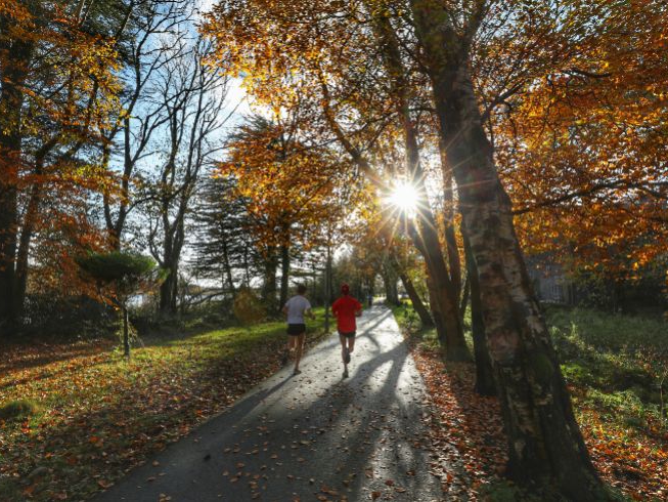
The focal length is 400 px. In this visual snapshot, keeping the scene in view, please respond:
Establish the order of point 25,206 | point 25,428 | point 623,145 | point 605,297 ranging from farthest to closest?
point 605,297 > point 25,206 > point 623,145 > point 25,428

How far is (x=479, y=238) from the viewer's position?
4372 millimetres

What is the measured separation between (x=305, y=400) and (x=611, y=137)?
7759 mm

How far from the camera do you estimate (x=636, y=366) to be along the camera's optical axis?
37.4 feet

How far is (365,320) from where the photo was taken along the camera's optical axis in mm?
26777

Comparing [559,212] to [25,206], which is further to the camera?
[25,206]

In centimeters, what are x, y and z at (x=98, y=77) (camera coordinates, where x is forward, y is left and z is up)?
(1018, 606, 446)

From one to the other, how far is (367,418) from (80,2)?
1285 cm

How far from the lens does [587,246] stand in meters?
9.33

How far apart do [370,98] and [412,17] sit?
1915 mm

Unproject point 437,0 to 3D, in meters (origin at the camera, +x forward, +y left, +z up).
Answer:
(5.40, -1.40, 3.40)

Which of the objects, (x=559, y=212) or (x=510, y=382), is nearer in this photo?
(x=510, y=382)

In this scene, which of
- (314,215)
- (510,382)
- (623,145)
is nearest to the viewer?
(510,382)

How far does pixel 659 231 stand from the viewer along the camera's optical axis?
7623mm

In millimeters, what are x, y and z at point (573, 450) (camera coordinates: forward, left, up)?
(4007, -2409, -2003)

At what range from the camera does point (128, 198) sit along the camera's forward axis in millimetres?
13572

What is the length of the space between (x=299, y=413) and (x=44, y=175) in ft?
29.8

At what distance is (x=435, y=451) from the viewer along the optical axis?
210 inches

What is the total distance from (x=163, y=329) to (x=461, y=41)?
1863 cm

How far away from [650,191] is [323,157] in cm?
616

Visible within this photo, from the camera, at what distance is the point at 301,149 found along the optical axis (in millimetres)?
8465

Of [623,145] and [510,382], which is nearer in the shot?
[510,382]

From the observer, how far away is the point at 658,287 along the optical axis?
21.2 meters
